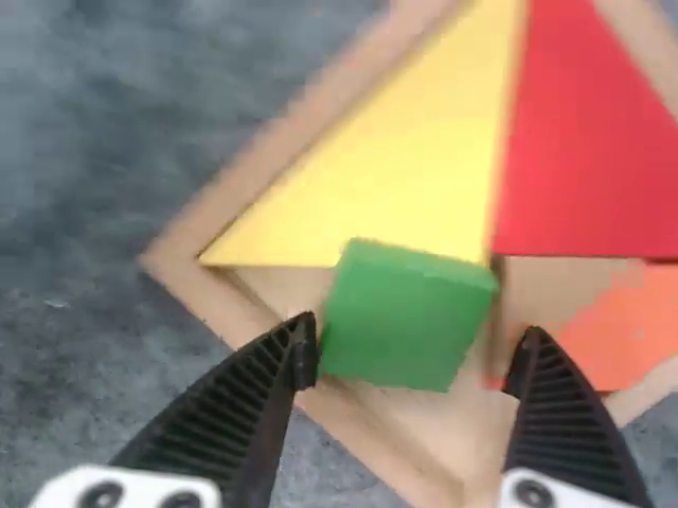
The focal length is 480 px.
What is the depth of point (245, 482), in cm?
7.8
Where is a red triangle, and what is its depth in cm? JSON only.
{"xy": [583, 148], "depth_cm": 11.1}
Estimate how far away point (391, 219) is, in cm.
11.7
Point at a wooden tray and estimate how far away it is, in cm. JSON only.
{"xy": [245, 189], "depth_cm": 11.2}
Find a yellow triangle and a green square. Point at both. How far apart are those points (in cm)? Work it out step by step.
Yellow triangle: pixel (403, 170), depth ≈ 11.4 cm
Green square: pixel (403, 319), depth ≈ 11.5 cm
Offset across the image ≈ 3.5 cm
Depth offset = 11.5 − 11.4 = 0.1 cm
Distance = √(offset across the image² + depth offset²) = √(3.5² + 0.1²) = 3.5 cm
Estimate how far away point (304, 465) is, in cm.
14.2
